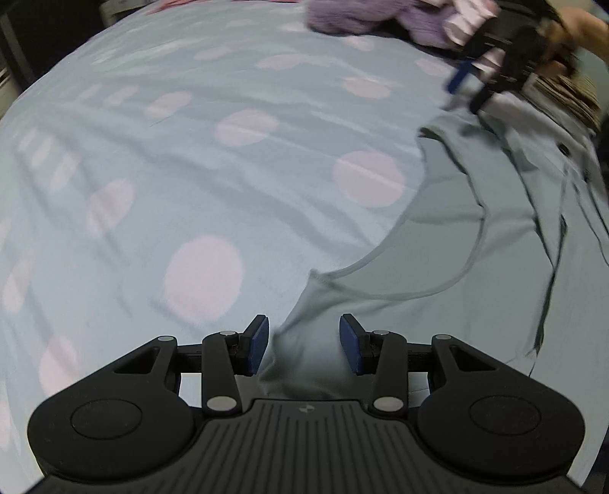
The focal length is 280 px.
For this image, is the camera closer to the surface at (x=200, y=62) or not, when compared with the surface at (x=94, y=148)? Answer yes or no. No.
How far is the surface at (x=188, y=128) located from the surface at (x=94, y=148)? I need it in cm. approx 15.8 cm
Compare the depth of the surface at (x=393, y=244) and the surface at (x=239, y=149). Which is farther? That would be the surface at (x=239, y=149).
